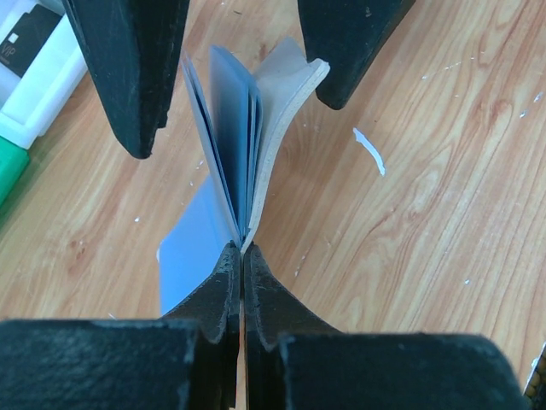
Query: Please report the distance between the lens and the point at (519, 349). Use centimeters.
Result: approx. 17.7 cm
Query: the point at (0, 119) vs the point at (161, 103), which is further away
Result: the point at (0, 119)
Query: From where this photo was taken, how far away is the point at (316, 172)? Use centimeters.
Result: approx. 22.4 cm
